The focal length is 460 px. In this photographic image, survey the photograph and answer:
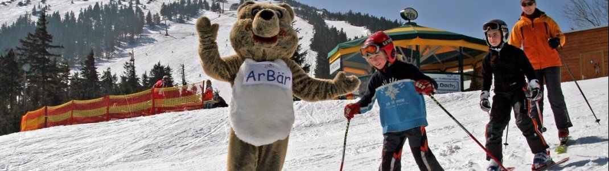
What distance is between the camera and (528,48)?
482cm

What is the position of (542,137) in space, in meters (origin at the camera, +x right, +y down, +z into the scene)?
(1.94, 0.43, 3.74)

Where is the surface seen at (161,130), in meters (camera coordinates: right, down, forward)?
(-3.43, 1.08, 10.94)

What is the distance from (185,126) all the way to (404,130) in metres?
8.34

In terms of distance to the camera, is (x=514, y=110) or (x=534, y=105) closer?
(x=514, y=110)

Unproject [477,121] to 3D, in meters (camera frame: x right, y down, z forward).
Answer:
(2.83, 0.58, 7.50)

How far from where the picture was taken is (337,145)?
7.27 m

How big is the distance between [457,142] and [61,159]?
25.4 feet

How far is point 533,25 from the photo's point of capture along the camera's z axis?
190 inches

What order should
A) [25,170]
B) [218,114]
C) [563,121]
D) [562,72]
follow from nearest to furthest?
[563,121]
[25,170]
[218,114]
[562,72]

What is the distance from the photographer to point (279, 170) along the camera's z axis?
3.55m

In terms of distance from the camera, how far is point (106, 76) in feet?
196

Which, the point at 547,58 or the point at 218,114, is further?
the point at 218,114

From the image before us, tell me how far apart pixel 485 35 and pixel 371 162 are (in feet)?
7.25

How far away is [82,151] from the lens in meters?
10.0

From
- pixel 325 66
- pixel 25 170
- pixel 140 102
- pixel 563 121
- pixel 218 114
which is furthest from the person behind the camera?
pixel 325 66

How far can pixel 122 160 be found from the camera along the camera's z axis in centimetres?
868

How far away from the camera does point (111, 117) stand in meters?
17.1

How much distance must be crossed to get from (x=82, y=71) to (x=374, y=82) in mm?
59464

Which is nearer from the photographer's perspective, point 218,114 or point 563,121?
point 563,121

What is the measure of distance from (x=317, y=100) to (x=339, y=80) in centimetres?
26

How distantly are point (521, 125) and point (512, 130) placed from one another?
7.52ft

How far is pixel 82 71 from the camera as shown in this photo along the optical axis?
57.2 m
